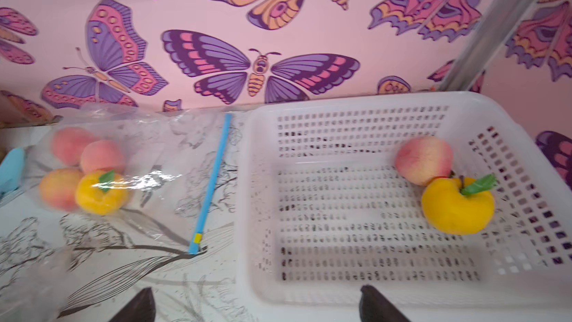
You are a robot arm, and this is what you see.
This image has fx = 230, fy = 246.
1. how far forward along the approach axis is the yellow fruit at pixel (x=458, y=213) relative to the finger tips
The approach-axis offset between the TCP and the yellow fruit at pixel (x=458, y=213) is 170 millimetres.
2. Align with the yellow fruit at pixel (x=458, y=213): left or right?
Horizontally, the yellow fruit at pixel (x=458, y=213) is offset from the gripper to the right.
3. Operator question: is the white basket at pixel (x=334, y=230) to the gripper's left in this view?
No
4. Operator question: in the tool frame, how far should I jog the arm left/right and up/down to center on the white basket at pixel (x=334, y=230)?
To center the white basket at pixel (x=334, y=230) on the tool axis, the gripper moves 115 millimetres to the right and 145 millimetres down.
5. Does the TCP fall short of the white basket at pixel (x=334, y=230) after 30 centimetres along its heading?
No
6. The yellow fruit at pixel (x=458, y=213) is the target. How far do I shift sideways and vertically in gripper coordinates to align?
The alignment correction needed for the yellow fruit at pixel (x=458, y=213) in the tool frame is 245 millimetres to the right and 84 millimetres down.
